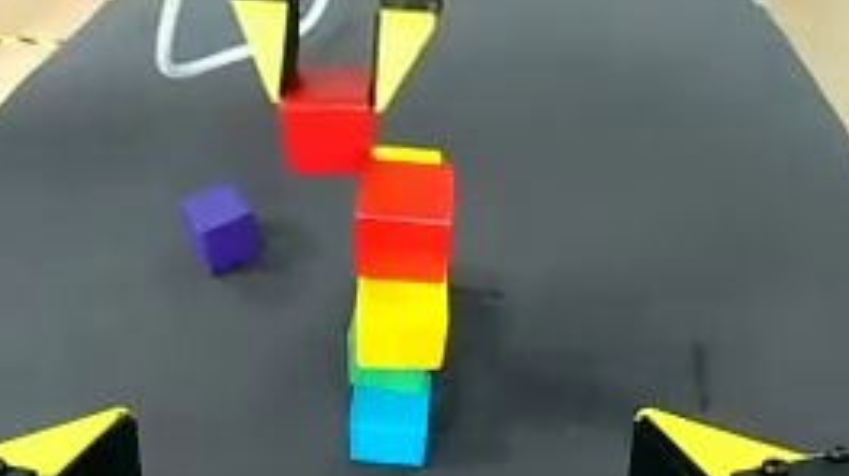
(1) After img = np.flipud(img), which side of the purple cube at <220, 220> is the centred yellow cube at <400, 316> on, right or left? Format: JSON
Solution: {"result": "right"}
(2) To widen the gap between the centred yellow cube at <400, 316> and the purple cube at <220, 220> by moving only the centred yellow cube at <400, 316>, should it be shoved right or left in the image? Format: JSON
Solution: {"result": "right"}
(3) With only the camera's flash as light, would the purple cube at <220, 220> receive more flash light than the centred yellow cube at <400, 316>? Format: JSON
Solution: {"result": "no"}
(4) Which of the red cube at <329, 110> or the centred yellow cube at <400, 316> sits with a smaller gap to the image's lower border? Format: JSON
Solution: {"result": "the centred yellow cube"}
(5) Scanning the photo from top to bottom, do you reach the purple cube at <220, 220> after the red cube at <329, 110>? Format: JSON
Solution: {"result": "yes"}
